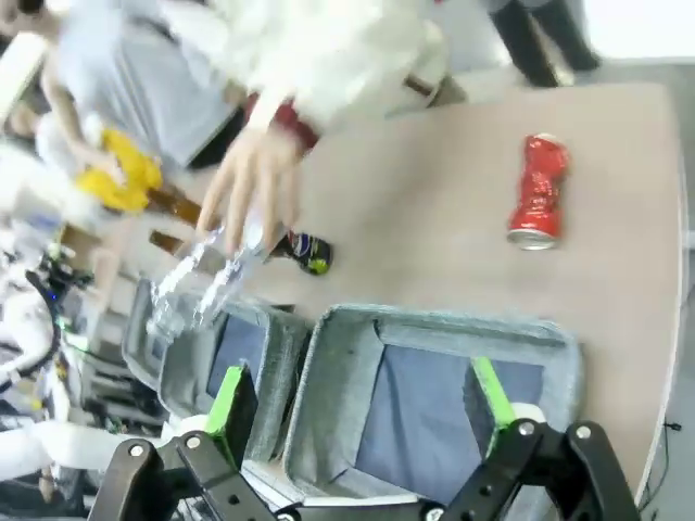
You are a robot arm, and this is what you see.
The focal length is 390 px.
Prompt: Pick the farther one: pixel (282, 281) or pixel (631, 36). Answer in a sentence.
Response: It's pixel (282, 281).

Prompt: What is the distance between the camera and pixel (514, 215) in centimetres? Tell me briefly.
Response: Approximately 38.2 centimeters.

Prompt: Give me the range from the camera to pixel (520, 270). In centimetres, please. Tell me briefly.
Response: About 39.8 centimeters from the camera.

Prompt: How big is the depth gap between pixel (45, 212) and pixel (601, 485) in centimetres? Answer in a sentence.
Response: Pixel (45, 212) sits 390.1 centimeters further back.

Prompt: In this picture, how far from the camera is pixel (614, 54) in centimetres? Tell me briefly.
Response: Roughly 38.6 centimeters from the viewpoint.

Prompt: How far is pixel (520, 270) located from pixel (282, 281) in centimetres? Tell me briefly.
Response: About 39.7 centimeters, straight-line.

